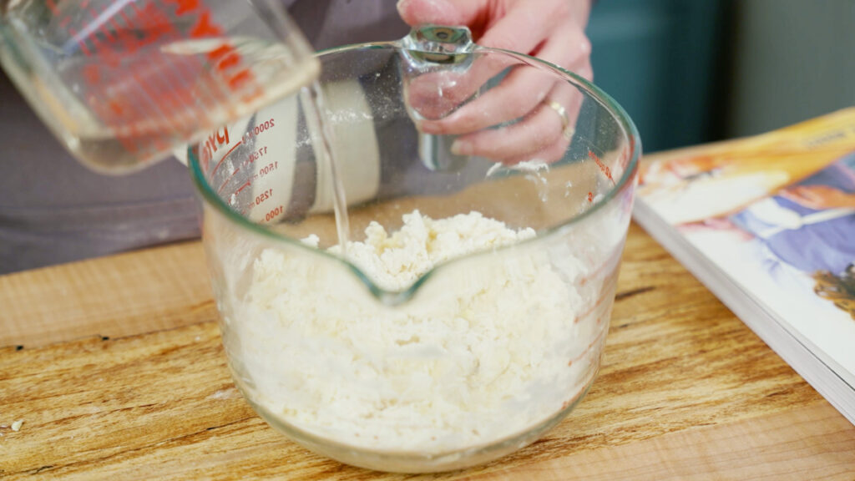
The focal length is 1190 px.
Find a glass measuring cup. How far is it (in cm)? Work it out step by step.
Position in the image: (455, 311)
Edge pixels: (253, 403), (602, 92)
Size in pixels = √((602 − 253)² + (403 − 92)²) = 467 px
Real size ≈ 23.5 cm
Distance from the camera = focal length × real size / size in pixels = 1190 × 23.5 / 467 = 59.9 cm
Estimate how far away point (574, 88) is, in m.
0.670
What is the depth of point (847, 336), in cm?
69.2
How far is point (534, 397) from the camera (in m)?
0.593
